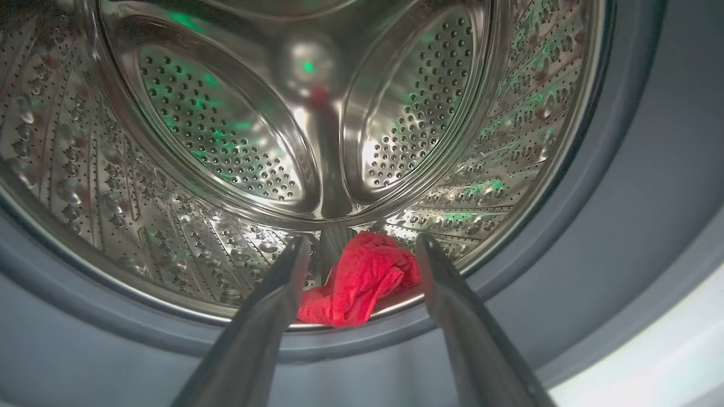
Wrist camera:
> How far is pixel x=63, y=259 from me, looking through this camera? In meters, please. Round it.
0.16 m
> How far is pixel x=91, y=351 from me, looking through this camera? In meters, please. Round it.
0.15 m
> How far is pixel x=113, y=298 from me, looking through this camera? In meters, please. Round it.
0.17 m
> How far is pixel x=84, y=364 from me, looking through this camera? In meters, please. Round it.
0.14 m
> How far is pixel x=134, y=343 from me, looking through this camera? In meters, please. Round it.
0.17 m
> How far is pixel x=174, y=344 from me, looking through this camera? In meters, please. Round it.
0.18 m
